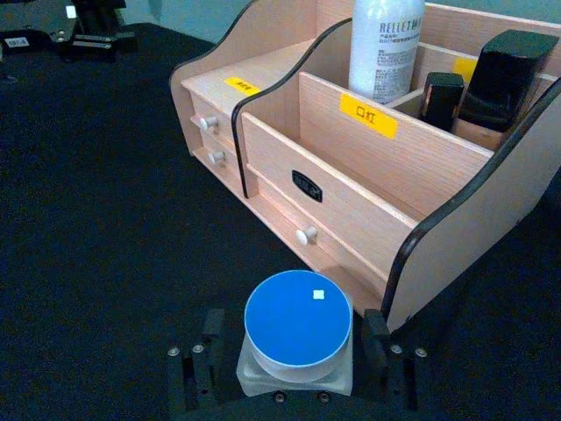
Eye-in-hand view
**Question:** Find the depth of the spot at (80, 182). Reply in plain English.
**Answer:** The camera is separated from the spot at (80, 182) by 0.365 metres.

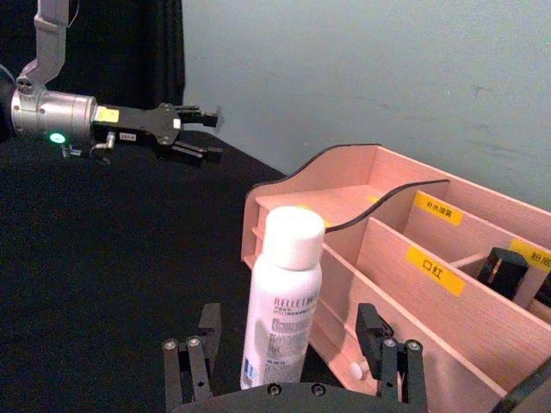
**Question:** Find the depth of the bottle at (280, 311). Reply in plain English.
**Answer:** The camera is separated from the bottle at (280, 311) by 0.202 metres.

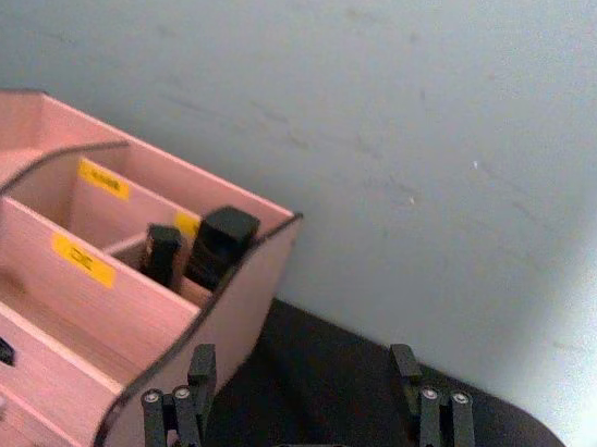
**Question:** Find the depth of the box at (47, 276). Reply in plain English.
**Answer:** The camera is separated from the box at (47, 276) by 0.272 metres.

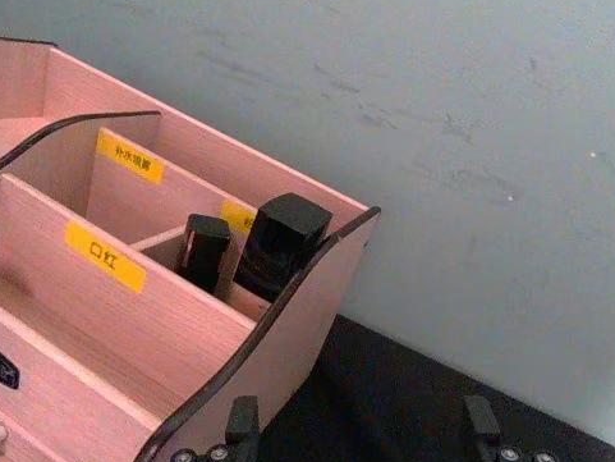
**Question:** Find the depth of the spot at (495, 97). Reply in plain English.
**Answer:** The camera is separated from the spot at (495, 97) by 0.357 metres.

